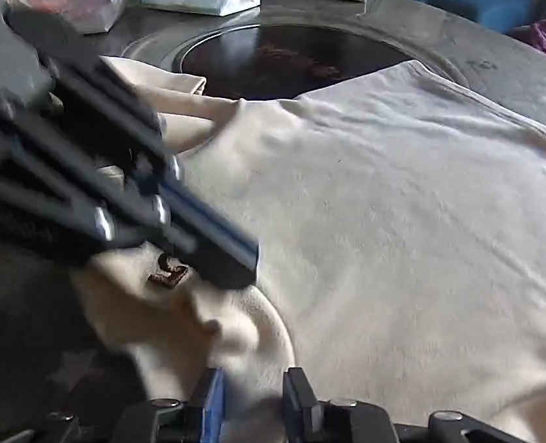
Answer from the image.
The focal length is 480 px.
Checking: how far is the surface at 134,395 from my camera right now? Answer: The depth is 17.8 centimetres.
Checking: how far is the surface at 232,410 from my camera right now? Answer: The depth is 14.6 centimetres.
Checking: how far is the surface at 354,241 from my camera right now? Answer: The depth is 24.5 centimetres.
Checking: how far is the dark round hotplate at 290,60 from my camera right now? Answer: The depth is 45.0 centimetres.
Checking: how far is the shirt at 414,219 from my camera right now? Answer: The depth is 26.0 centimetres.
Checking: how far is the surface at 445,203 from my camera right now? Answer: The depth is 27.3 centimetres.
